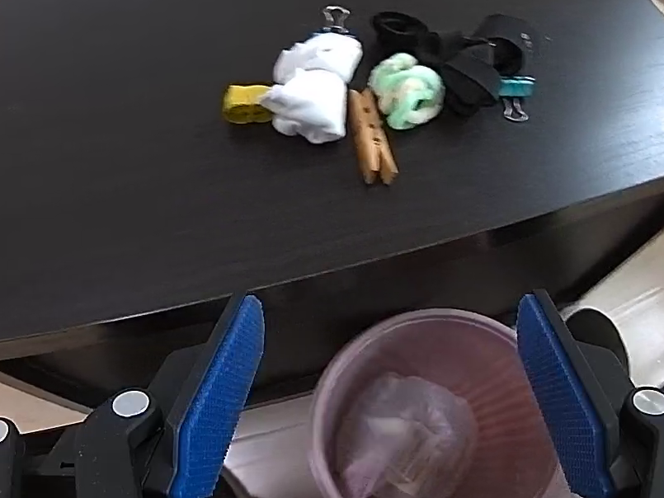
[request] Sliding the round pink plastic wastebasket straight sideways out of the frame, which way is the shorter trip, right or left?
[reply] Right.
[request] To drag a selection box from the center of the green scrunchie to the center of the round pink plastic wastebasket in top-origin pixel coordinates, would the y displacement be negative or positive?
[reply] Positive.
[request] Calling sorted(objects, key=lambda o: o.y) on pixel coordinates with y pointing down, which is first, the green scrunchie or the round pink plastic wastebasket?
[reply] The green scrunchie.
